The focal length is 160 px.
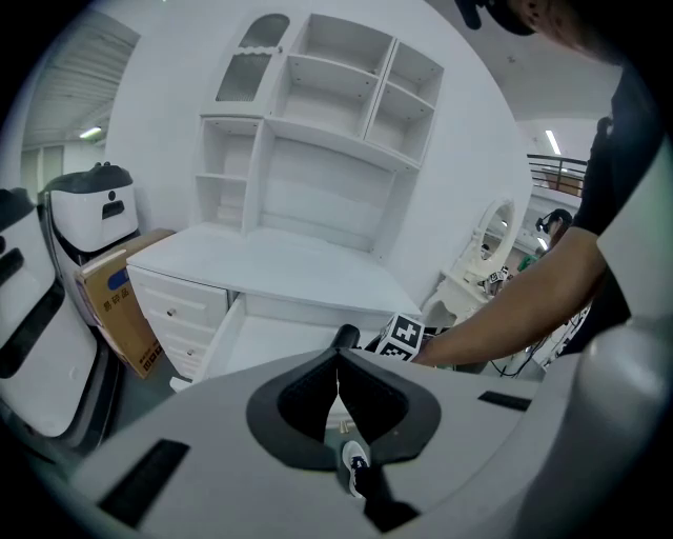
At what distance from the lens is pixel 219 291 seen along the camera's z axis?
1.174ft

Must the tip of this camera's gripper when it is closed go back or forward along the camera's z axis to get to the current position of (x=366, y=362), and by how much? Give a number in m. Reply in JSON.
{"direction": "back", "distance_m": 0.031}

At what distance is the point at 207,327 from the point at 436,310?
1588mm

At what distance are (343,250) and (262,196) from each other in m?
0.529

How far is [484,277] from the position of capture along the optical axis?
107.8 centimetres

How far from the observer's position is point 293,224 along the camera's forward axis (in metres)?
0.876

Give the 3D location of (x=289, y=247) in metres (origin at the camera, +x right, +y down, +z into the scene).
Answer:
(-0.208, -0.105, 0.691)

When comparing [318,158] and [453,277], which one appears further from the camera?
[453,277]

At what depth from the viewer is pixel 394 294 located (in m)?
0.595

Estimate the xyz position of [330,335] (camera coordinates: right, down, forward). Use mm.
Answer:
(-18, 209, 497)

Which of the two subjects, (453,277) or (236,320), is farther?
(453,277)

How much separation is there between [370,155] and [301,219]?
1.620 ft

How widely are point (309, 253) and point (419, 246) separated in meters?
0.821

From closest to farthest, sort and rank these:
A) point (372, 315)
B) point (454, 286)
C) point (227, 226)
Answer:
1. point (372, 315)
2. point (227, 226)
3. point (454, 286)

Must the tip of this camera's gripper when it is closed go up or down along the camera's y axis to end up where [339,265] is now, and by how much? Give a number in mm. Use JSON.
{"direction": "up", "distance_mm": 77}

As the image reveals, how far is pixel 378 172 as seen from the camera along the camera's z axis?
0.793 meters

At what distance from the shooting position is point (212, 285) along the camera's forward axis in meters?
0.359

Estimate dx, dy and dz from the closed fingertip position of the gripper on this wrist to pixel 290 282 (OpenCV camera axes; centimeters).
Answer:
(-14.4, -1.9, 35.7)

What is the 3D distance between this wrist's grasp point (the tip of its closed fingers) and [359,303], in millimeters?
376

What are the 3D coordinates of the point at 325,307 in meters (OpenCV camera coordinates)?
(-0.032, 0.110, 0.469)

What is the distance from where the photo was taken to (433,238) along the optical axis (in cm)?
106.6

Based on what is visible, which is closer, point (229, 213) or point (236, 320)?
point (236, 320)

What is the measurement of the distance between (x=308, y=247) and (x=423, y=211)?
0.800 m

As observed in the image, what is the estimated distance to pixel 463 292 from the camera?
3.224 feet

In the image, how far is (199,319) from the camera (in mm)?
382

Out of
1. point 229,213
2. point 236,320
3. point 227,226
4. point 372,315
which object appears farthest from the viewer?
point 229,213

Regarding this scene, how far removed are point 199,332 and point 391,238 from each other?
90.8cm
